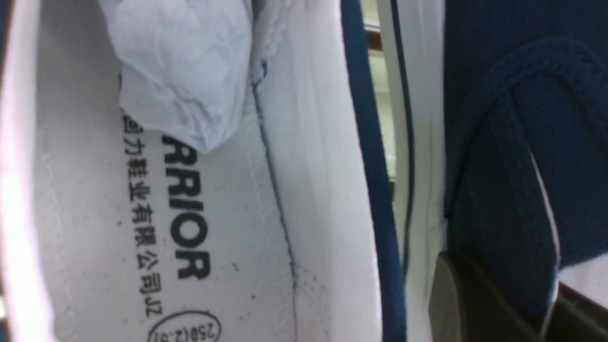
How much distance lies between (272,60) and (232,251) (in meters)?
0.053

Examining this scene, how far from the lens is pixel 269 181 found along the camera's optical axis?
124mm

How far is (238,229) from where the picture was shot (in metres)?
0.119

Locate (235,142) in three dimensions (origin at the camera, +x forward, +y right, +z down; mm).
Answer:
(121, -20, -10)

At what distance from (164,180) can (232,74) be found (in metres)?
0.033

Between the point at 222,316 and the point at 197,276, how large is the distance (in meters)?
0.013

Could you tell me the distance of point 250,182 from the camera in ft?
0.400

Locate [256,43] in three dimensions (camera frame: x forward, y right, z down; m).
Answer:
(0.121, -0.014, -0.037)

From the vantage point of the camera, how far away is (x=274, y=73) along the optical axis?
0.118 metres

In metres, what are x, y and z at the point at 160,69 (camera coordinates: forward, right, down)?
(0.109, -0.037, -0.027)

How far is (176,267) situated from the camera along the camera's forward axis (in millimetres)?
111

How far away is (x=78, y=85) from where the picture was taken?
0.352ft

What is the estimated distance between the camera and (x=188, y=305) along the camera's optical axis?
0.111 metres

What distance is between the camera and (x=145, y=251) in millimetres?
109

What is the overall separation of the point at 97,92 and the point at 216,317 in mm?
65

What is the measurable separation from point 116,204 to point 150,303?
2.6 cm

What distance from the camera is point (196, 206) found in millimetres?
115

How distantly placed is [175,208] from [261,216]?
24 mm
